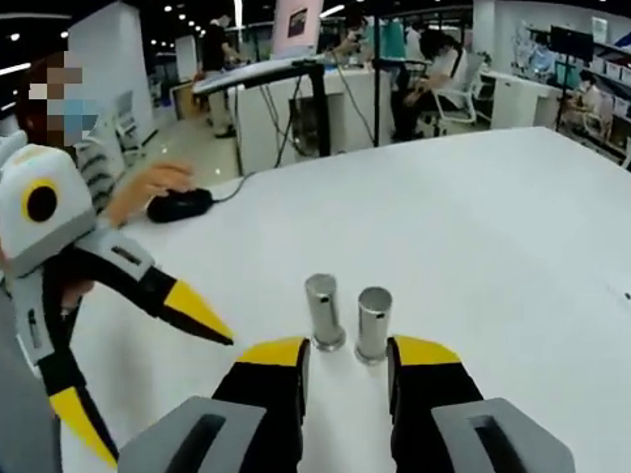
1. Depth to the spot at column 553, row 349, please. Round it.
15 cm
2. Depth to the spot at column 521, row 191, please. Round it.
34 cm
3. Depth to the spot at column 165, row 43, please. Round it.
368 cm
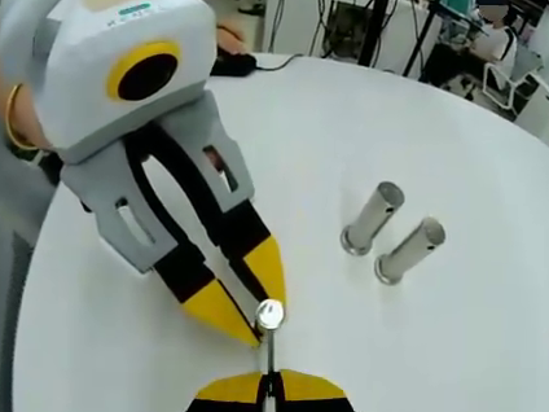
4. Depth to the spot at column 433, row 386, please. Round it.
15 cm
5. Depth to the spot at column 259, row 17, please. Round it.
266 cm
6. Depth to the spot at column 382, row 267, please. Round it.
19 cm
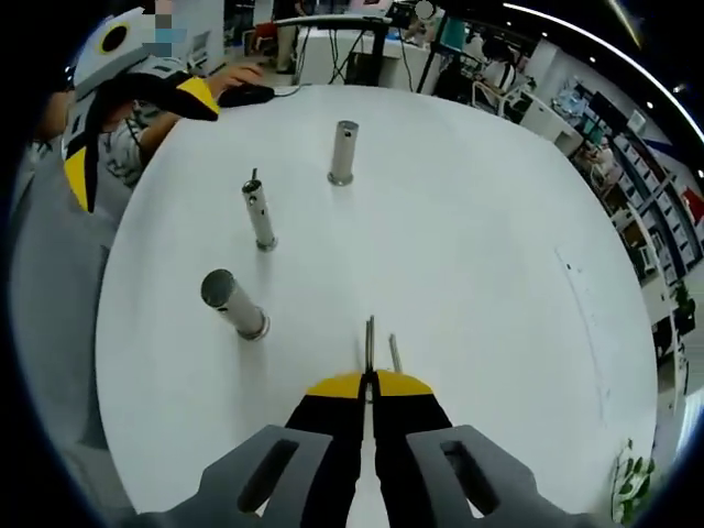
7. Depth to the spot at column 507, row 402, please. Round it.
15 cm
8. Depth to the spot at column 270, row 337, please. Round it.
15 cm
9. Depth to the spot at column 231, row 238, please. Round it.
18 cm
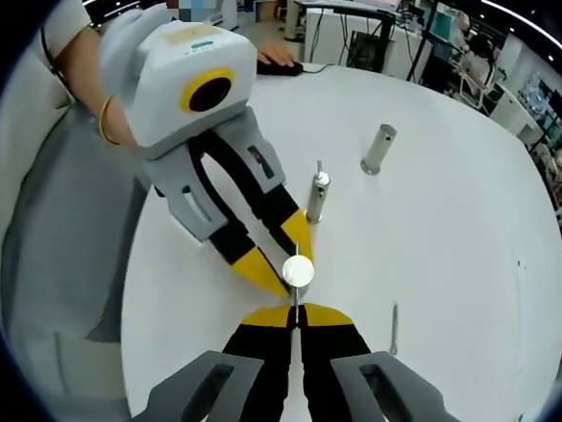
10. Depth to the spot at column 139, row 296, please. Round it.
16 cm
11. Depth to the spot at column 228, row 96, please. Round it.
9 cm
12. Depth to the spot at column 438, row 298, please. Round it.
15 cm
